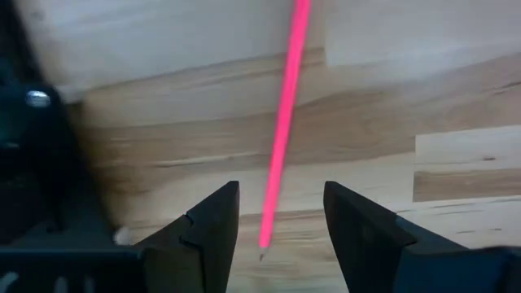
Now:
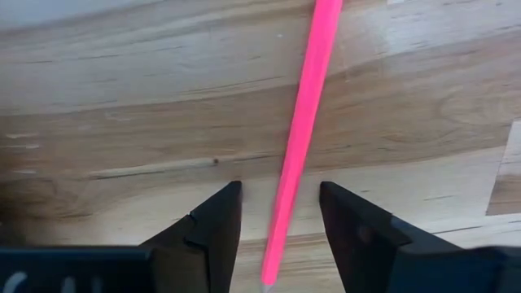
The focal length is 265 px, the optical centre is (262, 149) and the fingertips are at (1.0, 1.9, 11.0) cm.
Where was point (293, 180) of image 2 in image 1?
[278, 172]
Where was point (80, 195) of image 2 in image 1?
[147, 178]
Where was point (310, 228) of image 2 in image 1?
[293, 206]
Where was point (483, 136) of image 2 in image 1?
[398, 145]
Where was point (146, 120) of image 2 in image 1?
[190, 131]
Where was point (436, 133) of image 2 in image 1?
[368, 142]
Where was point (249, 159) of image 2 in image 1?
[251, 157]
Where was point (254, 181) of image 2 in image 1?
[253, 172]
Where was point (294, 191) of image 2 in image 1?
[279, 179]
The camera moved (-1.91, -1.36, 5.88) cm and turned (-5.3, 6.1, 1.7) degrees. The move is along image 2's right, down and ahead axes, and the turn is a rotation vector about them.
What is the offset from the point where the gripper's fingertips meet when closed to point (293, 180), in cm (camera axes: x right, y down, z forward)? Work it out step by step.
In image 1: (278, 172)
Lens distortion: small
Without the rotation = (278, 172) rotated by (5.3, -6.1, -1.7) degrees = (250, 147)
Disparity in x = 250 - 293 = -43 px
Pixels from centre = 250 - 262 = -12 px
Depth = (focal length * move right - pixels from centre * move ahead) / disparity = (265 * (-1.91) - (-12) * 5.88) / (-43) = (-506.15 - (-70.56)) / (-43) = -435.59 / (-43) = 10.1 cm
Right of the camera = (x - centre x) * depth / focal length = (293 - 262) * 10.1 / 265 = 1.2 cm
Down from the camera = (y - centre y) * depth / focal length = (180 - 149) * 10.1 / 265 = 1.2 cm
From the fingertips = (right, down, depth) - fingertips = (1.2, 1.2, 10.1) - (1.0, 1.9, 11.0) = (0.2, -0.7, -0.9) cm
Between the fingers? yes
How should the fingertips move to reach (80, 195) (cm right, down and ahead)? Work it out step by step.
In image 1: (147, 178)
Lens distortion: small
Without the rotation = (147, 178) rotated by (5.3, -6.1, -1.7) degrees = (113, 158)
Disparity in y = 158 - 195 = -37 px
Pixels from centre = 158 - 149 = 9 px
Depth = (focal length * move down - pixels from centre * move ahead) / disparity = (265 * (-1.36) - 9 * 5.88) / (-37) = (-360.4 - 52.92) / (-37) = -413.32 / (-37) = 11.2 cm
Right of the camera = (x - centre x) * depth / focal length = (80 - 262) * 11.2 / 265 = -7.7 cm
Down from the camera = (y - centre y) * depth / focal length = (195 - 149) * 11.2 / 265 = 1.9 cm
From the fingertips = (right, down, depth) - fingertips = (-7.7, 1.9, 11.2) - (1.0, 1.9, 11.0) = (-8.7, 0.0, 0.2) cm
Between the fingers? no
